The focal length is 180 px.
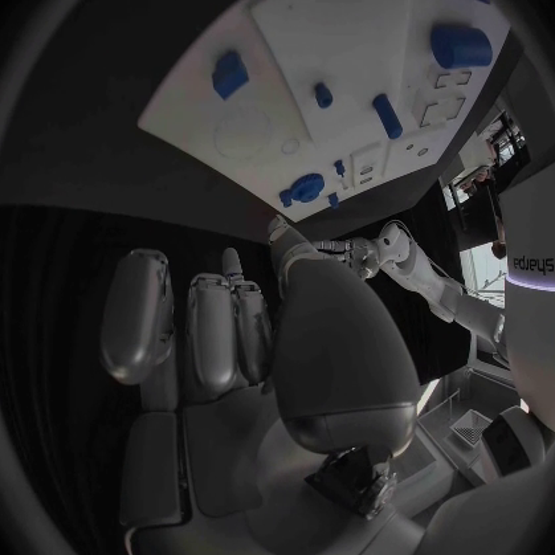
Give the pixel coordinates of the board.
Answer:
(346, 44)

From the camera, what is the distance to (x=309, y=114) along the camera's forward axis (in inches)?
5.58

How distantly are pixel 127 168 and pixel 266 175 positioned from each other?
0.591ft

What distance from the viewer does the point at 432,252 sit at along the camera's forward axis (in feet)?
3.835

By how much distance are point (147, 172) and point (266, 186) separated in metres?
0.172

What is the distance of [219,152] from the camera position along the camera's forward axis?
17.2 centimetres

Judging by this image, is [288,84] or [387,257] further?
[387,257]

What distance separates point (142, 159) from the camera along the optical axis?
0.453 ft

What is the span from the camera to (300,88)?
113 millimetres

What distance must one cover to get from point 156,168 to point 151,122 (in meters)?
0.061

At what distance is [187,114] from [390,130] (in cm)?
18.5

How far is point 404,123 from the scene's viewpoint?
7.06 inches

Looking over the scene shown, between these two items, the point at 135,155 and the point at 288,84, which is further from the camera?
the point at 135,155

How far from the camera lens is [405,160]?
0.264 metres

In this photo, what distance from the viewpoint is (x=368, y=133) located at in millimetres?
196

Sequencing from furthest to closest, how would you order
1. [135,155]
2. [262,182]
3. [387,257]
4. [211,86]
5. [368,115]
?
[387,257] > [262,182] > [368,115] > [135,155] > [211,86]

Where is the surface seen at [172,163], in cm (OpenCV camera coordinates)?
(-11.7, -10.3, 16.3)

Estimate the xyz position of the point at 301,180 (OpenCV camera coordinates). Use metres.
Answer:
(0.039, -0.125, 0.270)
